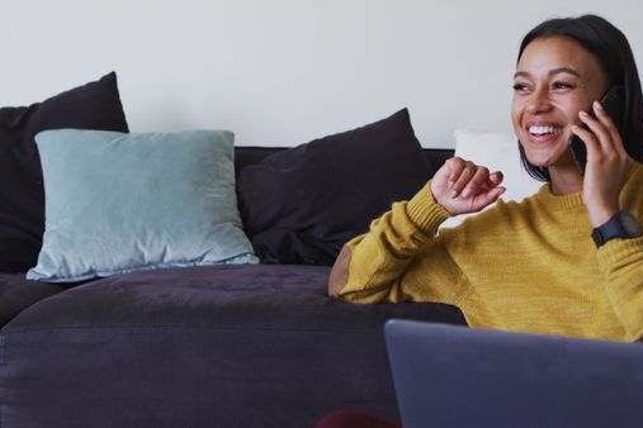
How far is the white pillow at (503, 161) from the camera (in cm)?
273.0
